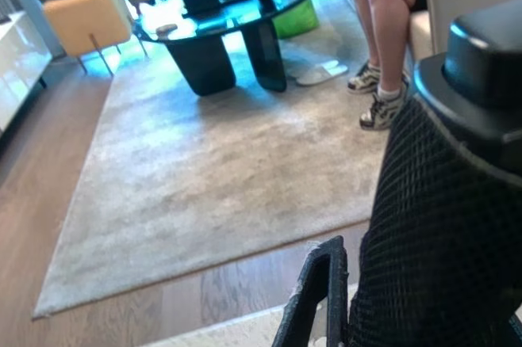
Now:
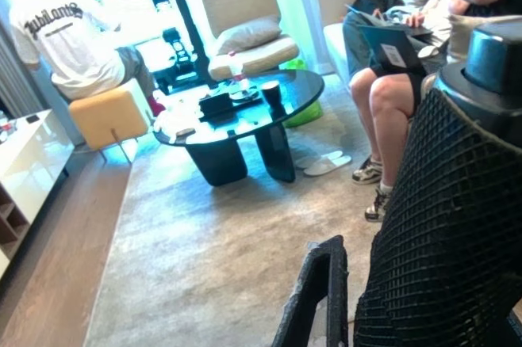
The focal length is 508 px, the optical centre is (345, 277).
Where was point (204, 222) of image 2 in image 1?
[187, 130]
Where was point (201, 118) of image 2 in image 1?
[185, 15]
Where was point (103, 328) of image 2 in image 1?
[76, 234]
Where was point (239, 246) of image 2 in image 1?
[224, 154]
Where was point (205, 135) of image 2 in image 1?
[188, 31]
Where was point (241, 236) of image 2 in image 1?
[226, 144]
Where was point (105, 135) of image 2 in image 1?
[83, 41]
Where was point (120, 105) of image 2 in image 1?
[100, 7]
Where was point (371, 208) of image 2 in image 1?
[367, 115]
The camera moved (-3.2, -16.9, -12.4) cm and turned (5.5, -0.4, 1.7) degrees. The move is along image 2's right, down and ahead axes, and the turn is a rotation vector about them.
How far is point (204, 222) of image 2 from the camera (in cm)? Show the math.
Match in image 1: (187, 130)
Lens distortion: small
With the camera's turn undone = (187, 130) rotated by (-5.5, 0.4, -1.7) degrees = (191, 186)
Shift in y = 186 - 222 = -36 px
Pixels from centre = 186 - 277 = -91 px
Depth = (focal length * move down - pixels from centre * move ahead) / shift = (508 * (-16.9) - (-91) * (-12.4)) / (-36) = (-8585.2 - 1128.4) / (-36) = -9713.6 / (-36) = 269.8 cm
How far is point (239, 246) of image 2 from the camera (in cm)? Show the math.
Match in image 1: (224, 154)
Lens distortion: small
With the camera's turn undone = (224, 154) rotated by (-5.5, 0.4, -1.7) degrees = (227, 208)
Shift in y = 208 - 246 = -38 px
Pixels from centre = 208 - 277 = -69 px
Depth = (focal length * move down - pixels from centre * move ahead) / shift = (508 * (-16.9) - (-69) * (-12.4)) / (-38) = (-8585.2 - 855.6) / (-38) = -9440.8 / (-38) = 248.4 cm
